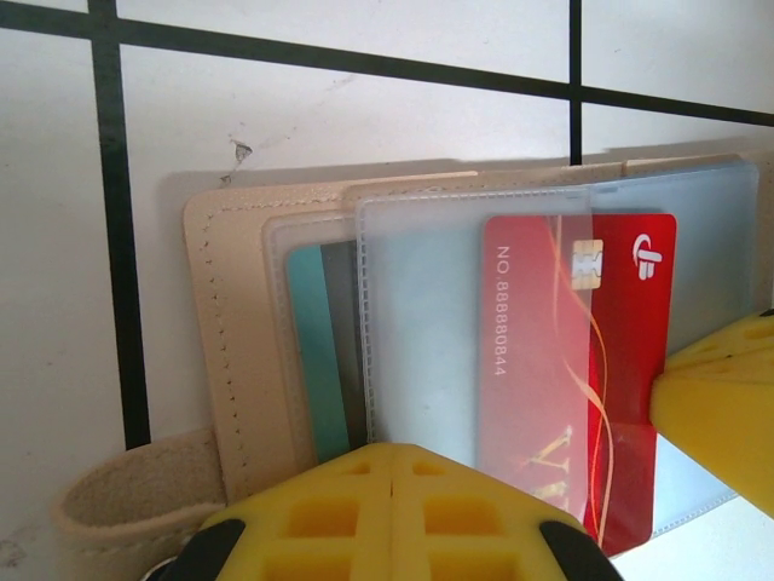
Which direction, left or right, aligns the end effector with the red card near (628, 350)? right
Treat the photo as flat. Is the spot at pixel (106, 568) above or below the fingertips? below
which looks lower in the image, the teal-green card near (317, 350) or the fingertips the fingertips
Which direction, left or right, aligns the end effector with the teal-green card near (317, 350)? left
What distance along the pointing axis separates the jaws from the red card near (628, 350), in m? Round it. 0.03
